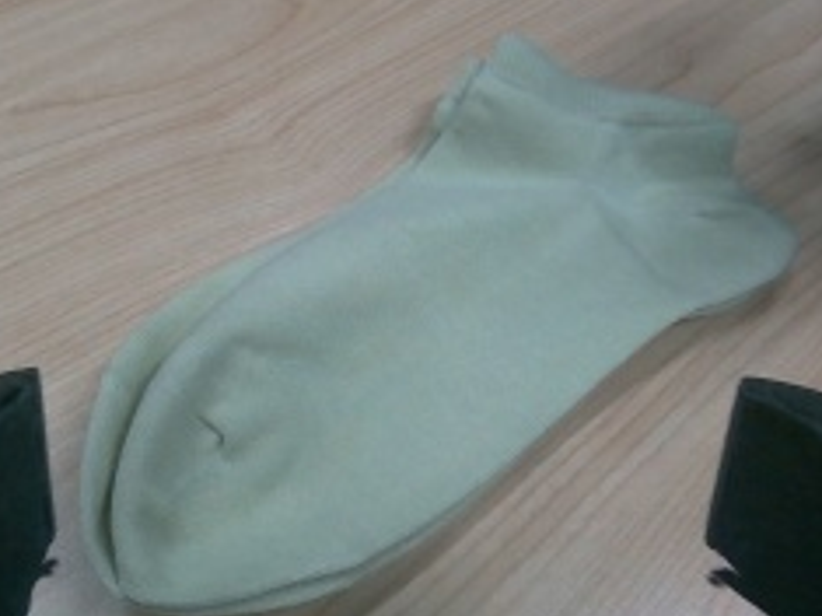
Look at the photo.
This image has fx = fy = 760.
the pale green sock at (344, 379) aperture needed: 70 mm
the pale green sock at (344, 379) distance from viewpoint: 172 mm
